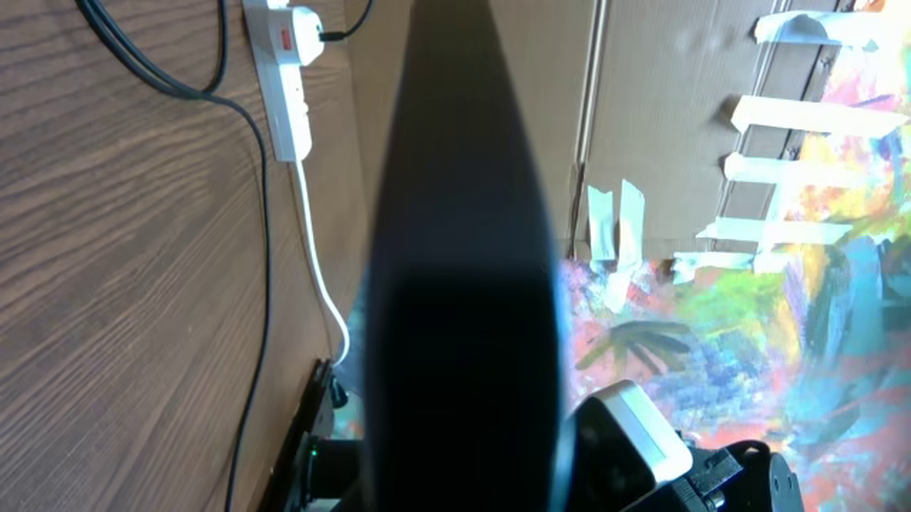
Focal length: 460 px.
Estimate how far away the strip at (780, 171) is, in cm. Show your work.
Actual size ≈ 30.4 cm
Edge pixels: (724, 165), (865, 182)
Size in the image = √((865 - 724)² + (182 - 165)²) = 142 px
Depth = focal length × actual size / size in the image = 460 × 30.4 / 142 = 98.5 cm
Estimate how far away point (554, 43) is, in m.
0.833
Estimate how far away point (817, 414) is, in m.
1.283
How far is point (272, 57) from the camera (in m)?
0.442
